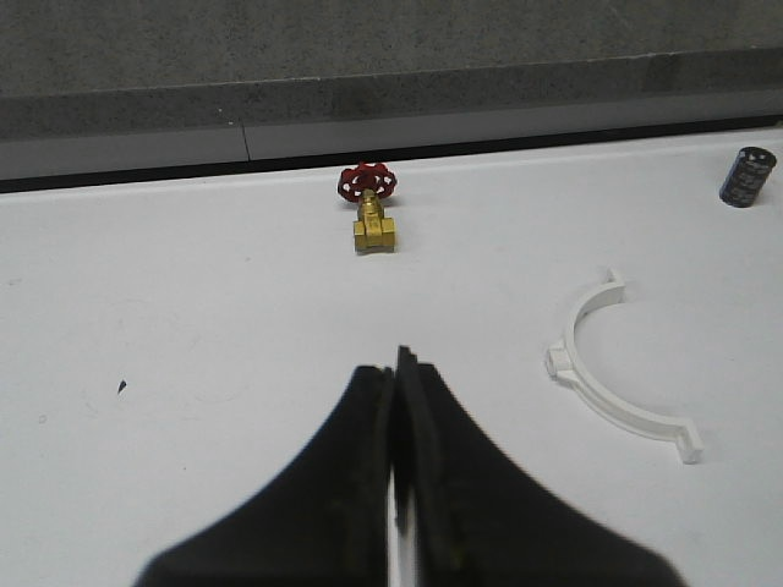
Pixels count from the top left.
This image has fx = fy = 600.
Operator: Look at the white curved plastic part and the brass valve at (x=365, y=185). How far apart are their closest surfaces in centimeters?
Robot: roughly 14.9 cm
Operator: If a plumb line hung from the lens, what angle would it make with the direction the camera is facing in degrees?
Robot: roughly 41°
